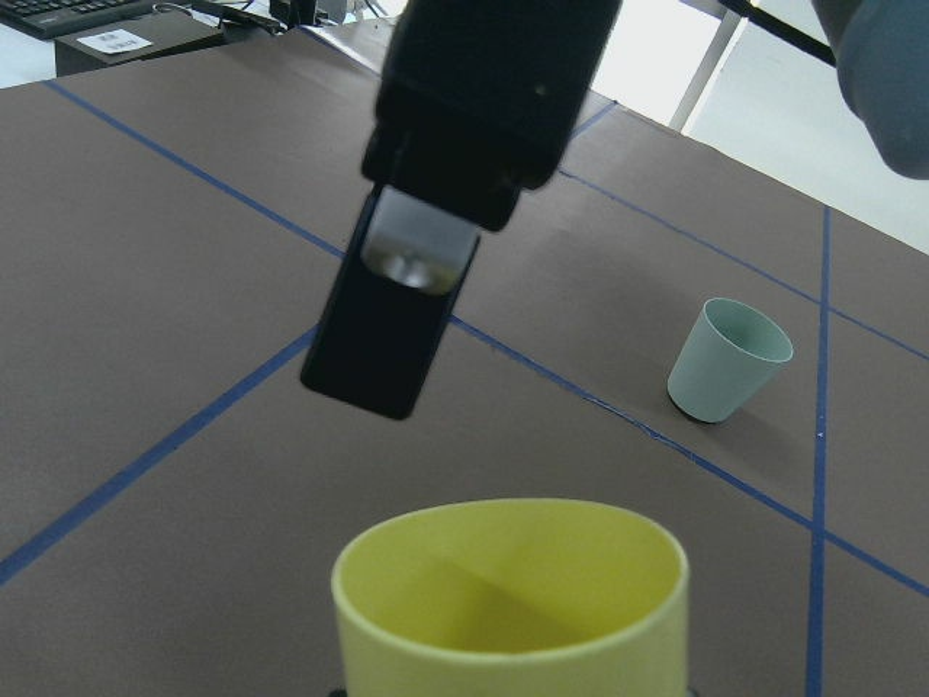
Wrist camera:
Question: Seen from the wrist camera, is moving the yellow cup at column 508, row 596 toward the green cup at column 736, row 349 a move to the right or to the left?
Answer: right

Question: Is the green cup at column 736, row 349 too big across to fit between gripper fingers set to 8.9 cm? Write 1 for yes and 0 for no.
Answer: 0

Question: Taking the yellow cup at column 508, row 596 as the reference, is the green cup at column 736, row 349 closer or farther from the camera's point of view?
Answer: farther

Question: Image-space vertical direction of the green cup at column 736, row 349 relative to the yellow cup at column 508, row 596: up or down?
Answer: up

